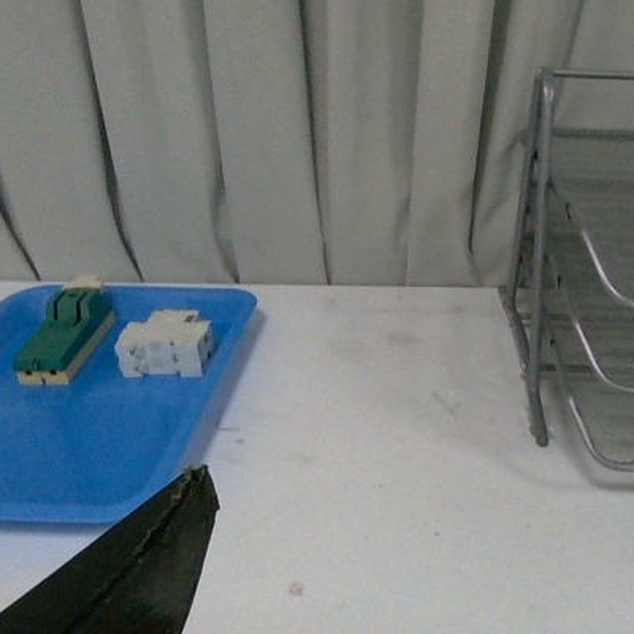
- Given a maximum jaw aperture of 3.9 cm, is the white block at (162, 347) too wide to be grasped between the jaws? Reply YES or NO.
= YES
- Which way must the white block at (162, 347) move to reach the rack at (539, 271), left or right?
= right
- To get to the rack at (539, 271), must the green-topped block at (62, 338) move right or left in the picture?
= right
